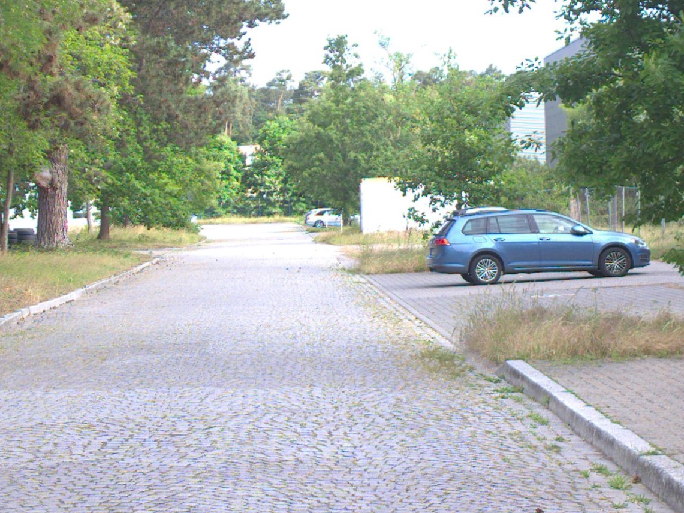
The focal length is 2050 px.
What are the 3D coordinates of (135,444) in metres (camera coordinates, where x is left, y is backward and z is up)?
(1.35, -13.44, -1.22)

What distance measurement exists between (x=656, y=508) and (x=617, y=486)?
0.79m

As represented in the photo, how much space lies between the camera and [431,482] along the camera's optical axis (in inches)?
467

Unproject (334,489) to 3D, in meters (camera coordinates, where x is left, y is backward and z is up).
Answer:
(0.04, -11.37, -1.28)

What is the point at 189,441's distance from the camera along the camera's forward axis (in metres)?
13.5

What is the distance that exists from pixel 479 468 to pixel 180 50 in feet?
143

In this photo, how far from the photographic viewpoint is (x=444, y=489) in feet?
37.6

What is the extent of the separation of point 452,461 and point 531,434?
5.54ft

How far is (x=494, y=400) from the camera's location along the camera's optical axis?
664 inches

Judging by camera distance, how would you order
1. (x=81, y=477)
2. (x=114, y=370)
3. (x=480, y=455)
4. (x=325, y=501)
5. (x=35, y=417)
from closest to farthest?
(x=325, y=501) < (x=81, y=477) < (x=480, y=455) < (x=35, y=417) < (x=114, y=370)

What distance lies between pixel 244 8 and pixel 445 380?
133ft

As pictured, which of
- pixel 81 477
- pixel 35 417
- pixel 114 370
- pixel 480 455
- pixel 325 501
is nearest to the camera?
pixel 325 501

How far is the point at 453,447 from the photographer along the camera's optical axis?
13.4 m

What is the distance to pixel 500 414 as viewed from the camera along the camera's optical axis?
15.5 m

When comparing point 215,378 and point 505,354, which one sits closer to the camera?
point 215,378

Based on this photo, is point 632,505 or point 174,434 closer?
point 632,505

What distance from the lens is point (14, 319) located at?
96.9 ft

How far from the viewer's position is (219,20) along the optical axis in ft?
184

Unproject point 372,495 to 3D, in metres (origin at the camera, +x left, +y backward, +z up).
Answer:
(-0.17, -11.18, -1.29)

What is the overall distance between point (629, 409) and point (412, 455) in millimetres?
2402

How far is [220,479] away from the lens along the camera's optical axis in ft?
38.5

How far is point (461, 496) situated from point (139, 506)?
1.79 metres

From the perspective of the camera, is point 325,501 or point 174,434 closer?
point 325,501
